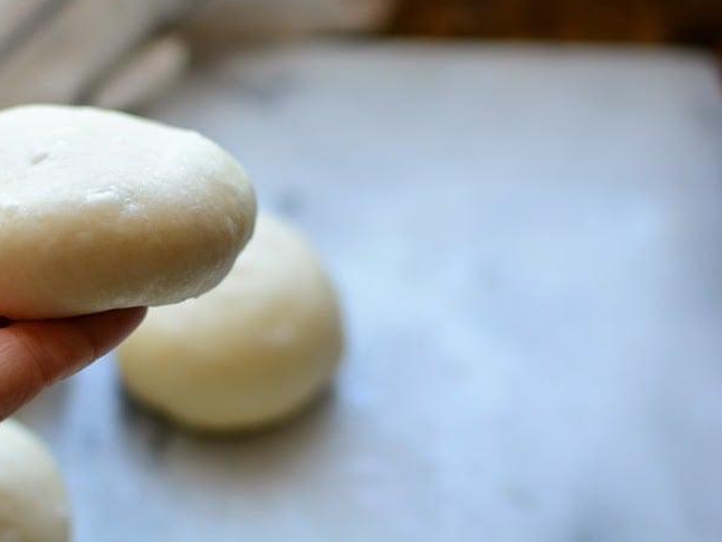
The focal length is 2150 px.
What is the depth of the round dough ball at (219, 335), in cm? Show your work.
Opposite edges: (137, 401), (315, 248)
Physical size ≈ 6.8 cm
Size in pixels = √((315 − 137)² + (401 − 248)²) = 235 px
Depth = focal length × physical size / size in pixels = 2150 × 6.8 / 235 = 62.2 cm
